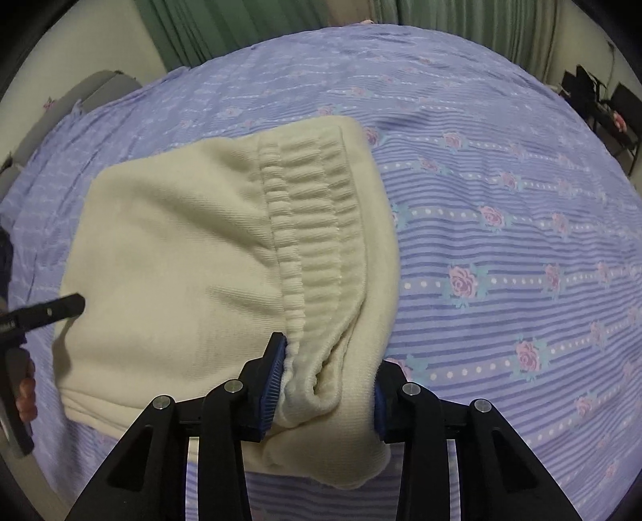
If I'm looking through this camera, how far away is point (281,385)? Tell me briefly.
Depth: 0.091 metres.

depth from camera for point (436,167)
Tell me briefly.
0.169 metres or so.

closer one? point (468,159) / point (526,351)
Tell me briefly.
Point (526,351).

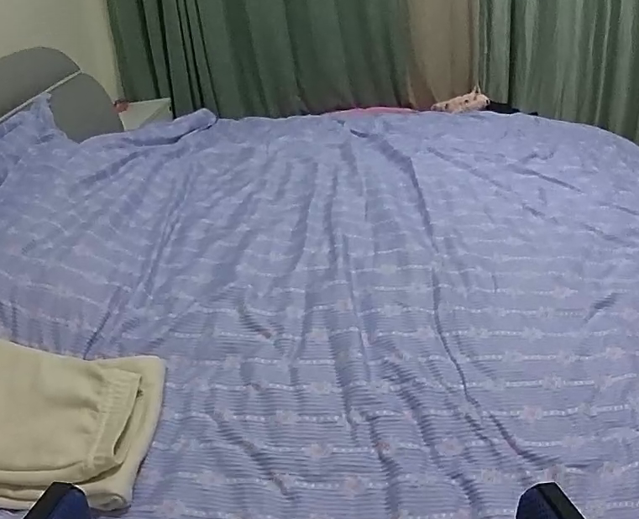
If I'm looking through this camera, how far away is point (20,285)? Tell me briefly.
Depth: 0.776 metres.

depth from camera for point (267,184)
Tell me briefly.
1.208 metres or so.

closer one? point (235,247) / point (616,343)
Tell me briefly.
Point (616,343).

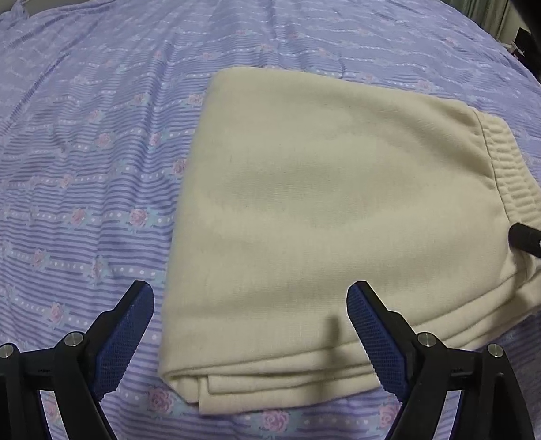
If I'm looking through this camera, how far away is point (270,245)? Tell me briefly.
Depth: 0.153 metres.

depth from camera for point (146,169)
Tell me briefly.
0.231 metres or so.

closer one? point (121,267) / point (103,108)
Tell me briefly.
Point (121,267).

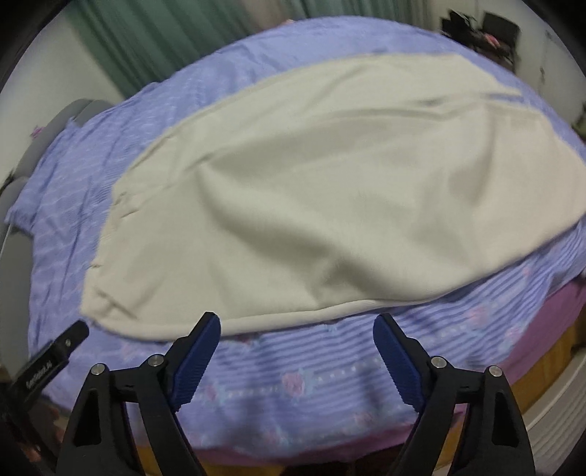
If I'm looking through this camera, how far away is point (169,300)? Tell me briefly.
Depth: 0.208 metres.

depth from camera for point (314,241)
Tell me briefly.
0.179 metres or so.

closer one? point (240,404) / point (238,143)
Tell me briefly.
Point (240,404).

